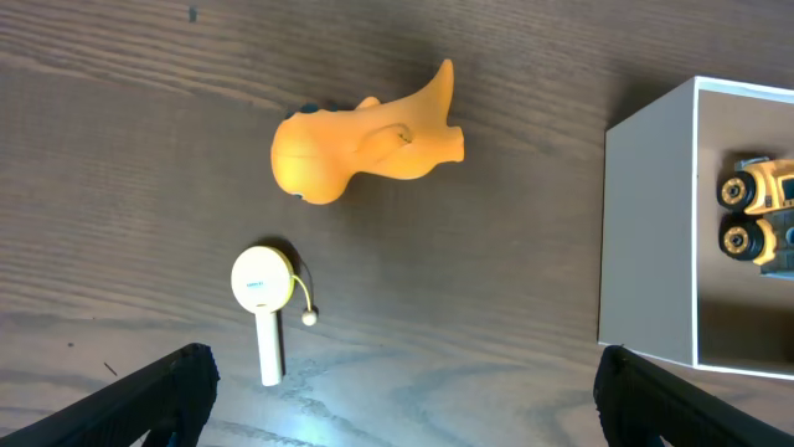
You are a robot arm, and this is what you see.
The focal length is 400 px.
**Looking at the wrist camera feed, what's the up/down separation between the orange toy and the gripper's pointing line, in centimetres? Answer in JSON. Count up as positive.**
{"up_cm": 0.5}

**Which direction and how far sideways to align the fingertips with the orange toy, in centimetres? Answer in JSON. Use signs: + is left.**
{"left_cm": 0.6}

